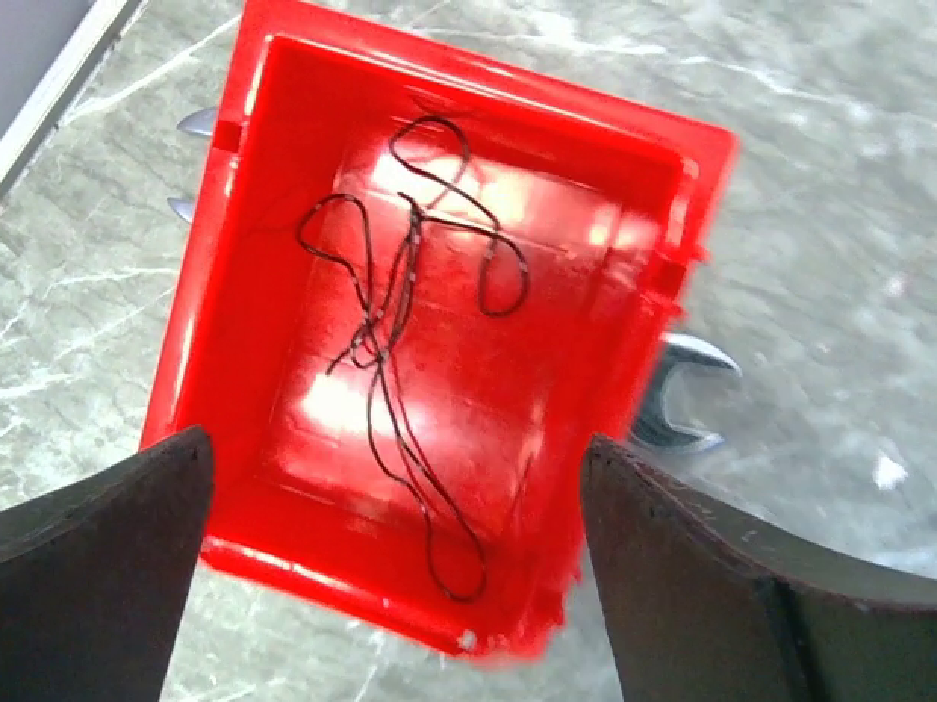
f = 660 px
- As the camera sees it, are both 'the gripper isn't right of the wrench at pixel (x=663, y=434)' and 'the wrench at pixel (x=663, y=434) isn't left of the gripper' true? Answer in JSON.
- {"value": "yes"}
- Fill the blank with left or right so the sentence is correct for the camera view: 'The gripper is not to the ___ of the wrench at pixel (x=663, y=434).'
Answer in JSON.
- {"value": "right"}
